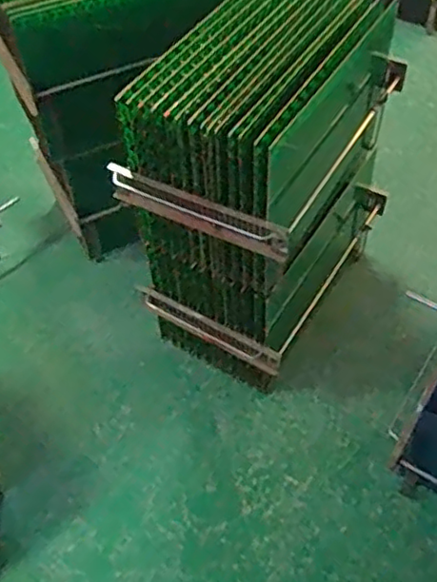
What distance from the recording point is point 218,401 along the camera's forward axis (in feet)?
5.52

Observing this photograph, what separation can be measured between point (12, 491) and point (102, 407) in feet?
0.94

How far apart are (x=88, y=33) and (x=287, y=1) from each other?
478 mm

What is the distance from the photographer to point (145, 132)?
3.929 ft

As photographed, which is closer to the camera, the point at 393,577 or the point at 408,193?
the point at 393,577

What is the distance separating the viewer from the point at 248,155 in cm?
110.5

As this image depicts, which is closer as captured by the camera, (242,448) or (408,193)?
(242,448)

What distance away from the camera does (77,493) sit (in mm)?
1560

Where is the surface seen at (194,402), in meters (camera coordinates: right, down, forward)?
(-0.062, 0.292, 1.689)

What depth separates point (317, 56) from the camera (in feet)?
4.03

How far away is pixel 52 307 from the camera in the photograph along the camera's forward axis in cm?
189.2

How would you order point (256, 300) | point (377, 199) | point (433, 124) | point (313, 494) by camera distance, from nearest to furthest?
point (256, 300) < point (313, 494) < point (377, 199) < point (433, 124)

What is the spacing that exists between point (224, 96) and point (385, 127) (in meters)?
1.33

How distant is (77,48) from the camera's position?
1504 millimetres

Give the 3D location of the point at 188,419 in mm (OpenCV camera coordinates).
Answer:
(-78, 331, 1663)

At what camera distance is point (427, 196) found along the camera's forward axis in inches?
85.26

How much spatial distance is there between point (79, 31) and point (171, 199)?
21.03 inches

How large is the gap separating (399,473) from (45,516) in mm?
835

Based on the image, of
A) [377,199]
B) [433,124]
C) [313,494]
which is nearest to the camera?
[313,494]

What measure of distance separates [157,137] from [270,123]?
22.4 cm

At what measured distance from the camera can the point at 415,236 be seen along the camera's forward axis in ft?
6.57

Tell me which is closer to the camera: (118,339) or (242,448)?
(242,448)

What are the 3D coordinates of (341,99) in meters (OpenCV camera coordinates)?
(0.279, -0.435, 1.419)
